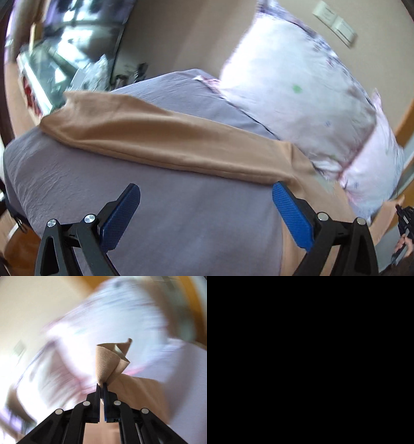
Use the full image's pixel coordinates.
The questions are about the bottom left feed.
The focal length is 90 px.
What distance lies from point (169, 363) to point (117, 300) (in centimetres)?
29.9

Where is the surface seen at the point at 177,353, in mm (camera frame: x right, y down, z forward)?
(315, -31, 281)

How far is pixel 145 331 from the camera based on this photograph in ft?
0.899

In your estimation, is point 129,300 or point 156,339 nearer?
point 129,300

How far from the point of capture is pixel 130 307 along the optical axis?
23.6cm

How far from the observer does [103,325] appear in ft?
0.929

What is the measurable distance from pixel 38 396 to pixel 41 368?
0.550ft

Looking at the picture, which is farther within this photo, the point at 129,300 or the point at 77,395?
the point at 77,395

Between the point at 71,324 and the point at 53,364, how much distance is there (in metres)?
0.202

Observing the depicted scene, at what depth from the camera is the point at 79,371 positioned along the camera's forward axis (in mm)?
391

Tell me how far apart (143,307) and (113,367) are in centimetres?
24.0

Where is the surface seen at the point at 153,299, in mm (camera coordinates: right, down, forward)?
(179, -219, 230)

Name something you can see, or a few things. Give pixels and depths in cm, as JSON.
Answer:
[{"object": "tan garment", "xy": [110, 362], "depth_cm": 10.8}]

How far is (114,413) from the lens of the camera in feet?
0.224

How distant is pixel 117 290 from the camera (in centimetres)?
22.8

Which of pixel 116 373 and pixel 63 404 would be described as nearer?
pixel 116 373

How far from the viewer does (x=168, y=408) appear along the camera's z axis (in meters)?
0.173

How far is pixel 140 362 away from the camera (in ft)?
1.170
